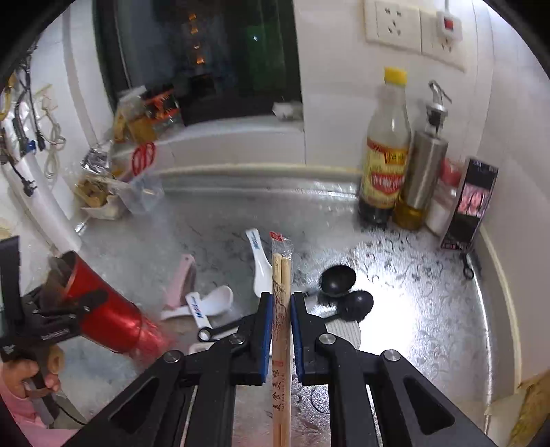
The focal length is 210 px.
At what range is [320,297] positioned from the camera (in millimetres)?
256

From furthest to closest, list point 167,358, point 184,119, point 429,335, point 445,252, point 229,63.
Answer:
1. point 184,119
2. point 229,63
3. point 445,252
4. point 429,335
5. point 167,358

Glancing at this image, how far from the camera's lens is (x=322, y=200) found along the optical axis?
1.245 feet

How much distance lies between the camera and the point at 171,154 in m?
0.412

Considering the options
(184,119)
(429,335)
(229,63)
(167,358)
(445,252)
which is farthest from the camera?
(184,119)

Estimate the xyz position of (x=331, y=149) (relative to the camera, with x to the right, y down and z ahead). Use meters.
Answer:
(0.094, -0.161, 0.337)

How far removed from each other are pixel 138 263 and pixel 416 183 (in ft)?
1.606

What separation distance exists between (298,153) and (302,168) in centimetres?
3.0

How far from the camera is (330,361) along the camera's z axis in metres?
0.065

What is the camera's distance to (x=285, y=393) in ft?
0.322

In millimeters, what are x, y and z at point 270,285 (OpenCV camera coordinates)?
(-10, 55, 259)

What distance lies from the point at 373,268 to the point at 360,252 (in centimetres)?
3.2

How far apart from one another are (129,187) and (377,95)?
0.495 meters

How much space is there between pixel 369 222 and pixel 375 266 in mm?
90

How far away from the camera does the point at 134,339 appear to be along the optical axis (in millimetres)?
223

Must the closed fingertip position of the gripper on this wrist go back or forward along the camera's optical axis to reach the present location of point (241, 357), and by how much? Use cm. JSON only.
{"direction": "back", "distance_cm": 6.0}

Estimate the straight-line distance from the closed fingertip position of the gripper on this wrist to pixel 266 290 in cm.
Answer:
12.7

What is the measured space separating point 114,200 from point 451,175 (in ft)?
2.264

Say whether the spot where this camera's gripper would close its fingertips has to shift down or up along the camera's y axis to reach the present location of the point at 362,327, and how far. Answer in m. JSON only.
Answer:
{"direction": "down", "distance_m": 0.066}

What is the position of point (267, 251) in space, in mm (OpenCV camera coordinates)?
(-15, 14, 314)

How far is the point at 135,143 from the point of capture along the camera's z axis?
417 mm

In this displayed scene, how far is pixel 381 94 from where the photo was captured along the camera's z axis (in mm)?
236

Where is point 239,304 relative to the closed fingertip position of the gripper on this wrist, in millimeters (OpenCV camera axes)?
(-50, 44, 131)

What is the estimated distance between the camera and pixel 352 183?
363 mm

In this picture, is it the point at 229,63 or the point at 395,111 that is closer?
the point at 395,111

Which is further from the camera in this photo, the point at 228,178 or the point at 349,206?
the point at 228,178
